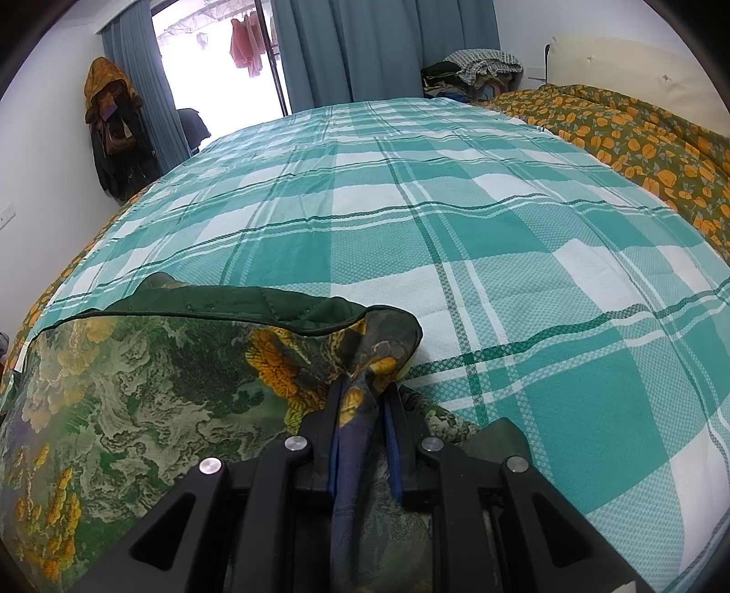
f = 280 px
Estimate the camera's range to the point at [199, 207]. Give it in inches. 15.2 in
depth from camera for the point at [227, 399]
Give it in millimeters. 111 mm
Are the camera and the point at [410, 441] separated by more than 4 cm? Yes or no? yes
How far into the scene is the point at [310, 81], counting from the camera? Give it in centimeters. 152.5 cm
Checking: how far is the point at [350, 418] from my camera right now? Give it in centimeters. 8.9 cm
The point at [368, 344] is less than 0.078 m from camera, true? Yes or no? no
